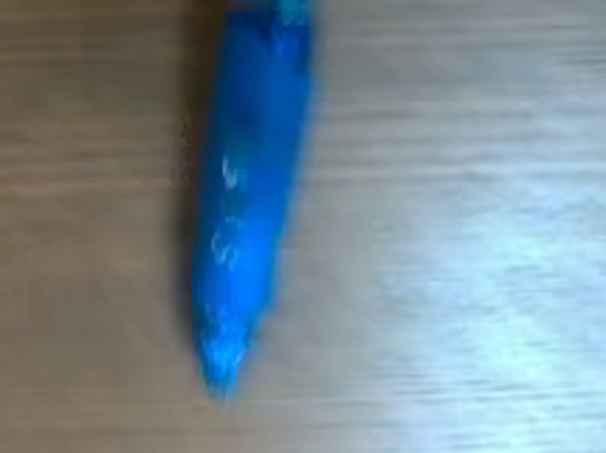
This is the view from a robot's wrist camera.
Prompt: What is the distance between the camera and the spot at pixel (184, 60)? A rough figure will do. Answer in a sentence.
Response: The distance from the camera to the spot at pixel (184, 60) is 5 in.

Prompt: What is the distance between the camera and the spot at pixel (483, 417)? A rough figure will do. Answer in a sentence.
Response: The distance from the camera to the spot at pixel (483, 417) is 6 in.

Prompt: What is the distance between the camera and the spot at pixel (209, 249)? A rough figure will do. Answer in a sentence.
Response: The distance from the camera to the spot at pixel (209, 249) is 5 in.

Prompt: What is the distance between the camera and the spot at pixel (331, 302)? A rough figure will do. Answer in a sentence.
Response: The distance from the camera to the spot at pixel (331, 302) is 5 in.

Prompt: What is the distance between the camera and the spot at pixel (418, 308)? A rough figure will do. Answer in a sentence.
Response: The distance from the camera to the spot at pixel (418, 308) is 5 in.

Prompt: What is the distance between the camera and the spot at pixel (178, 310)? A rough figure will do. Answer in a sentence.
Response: The distance from the camera to the spot at pixel (178, 310) is 5 in.

